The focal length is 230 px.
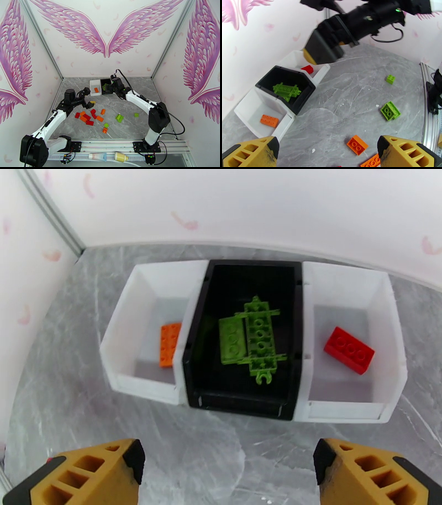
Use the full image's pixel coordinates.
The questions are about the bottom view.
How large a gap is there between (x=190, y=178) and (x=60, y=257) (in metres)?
0.486

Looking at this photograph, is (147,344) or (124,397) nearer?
(124,397)

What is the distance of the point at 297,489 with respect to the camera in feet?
0.726

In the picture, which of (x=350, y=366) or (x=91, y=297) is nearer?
(x=350, y=366)

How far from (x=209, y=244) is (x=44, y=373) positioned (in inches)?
17.65

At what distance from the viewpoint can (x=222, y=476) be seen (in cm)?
24.6

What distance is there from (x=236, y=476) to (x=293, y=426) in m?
0.093

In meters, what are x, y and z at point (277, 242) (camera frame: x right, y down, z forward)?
(0.096, -0.179, 0.399)

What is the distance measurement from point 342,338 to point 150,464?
302 mm

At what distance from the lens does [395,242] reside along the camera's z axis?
285 millimetres

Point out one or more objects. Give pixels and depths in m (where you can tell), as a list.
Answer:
- red lego (348, 350): 0.261 m
- black box (221, 390)
- white box (387, 335): 0.223 m

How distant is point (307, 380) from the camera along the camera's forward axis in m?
0.208

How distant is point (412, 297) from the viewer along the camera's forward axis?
29.1 centimetres

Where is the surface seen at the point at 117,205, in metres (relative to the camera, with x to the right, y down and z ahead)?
(-0.243, -0.300, 0.407)

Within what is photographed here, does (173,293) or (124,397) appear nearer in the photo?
(124,397)

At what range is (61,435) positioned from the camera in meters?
0.307

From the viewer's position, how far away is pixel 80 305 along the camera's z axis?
17.04 inches

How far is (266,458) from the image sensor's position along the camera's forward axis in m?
0.247
